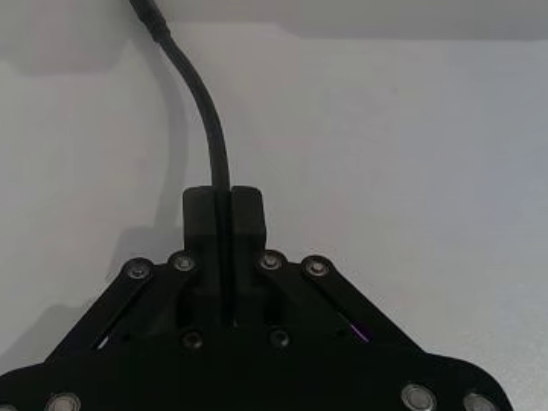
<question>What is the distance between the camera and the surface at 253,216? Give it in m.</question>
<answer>0.163</answer>
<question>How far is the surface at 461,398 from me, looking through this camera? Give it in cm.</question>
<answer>11.2</answer>
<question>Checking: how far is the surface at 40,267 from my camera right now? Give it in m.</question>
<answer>0.189</answer>
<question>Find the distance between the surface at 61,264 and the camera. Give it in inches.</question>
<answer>7.5</answer>
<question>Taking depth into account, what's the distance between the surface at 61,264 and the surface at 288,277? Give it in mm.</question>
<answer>83</answer>
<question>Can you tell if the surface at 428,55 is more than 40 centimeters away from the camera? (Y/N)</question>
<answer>N</answer>
